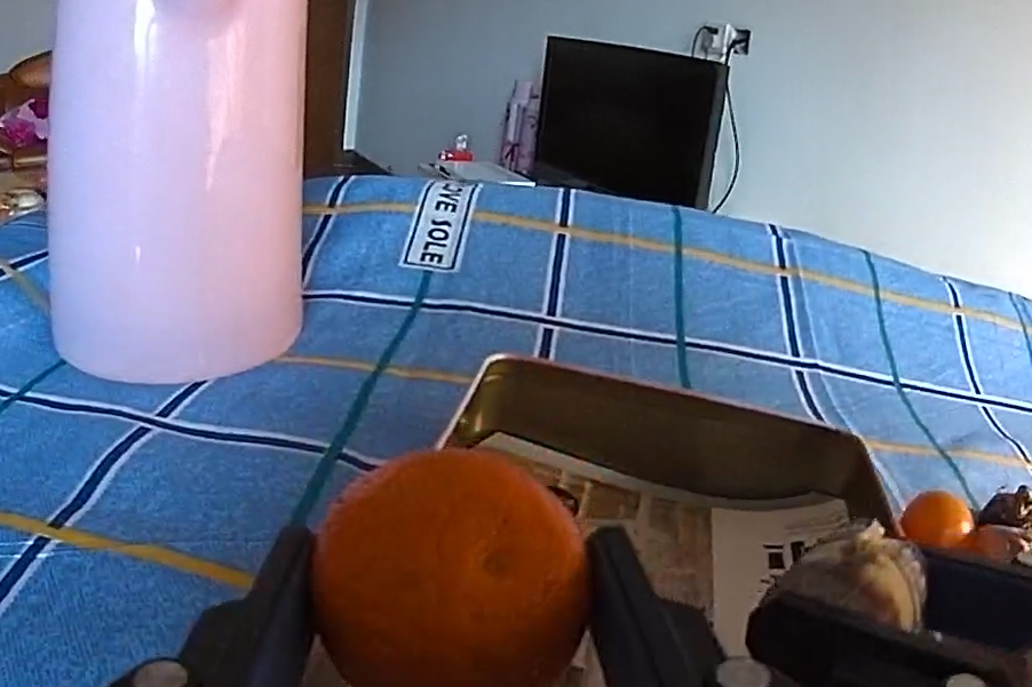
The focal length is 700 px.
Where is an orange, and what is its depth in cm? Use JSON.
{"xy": [449, 567], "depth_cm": 9.8}
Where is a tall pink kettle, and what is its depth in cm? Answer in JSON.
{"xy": [182, 5], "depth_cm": 24.1}
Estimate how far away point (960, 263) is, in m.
1.155
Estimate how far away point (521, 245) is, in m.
0.438
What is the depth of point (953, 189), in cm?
114.2
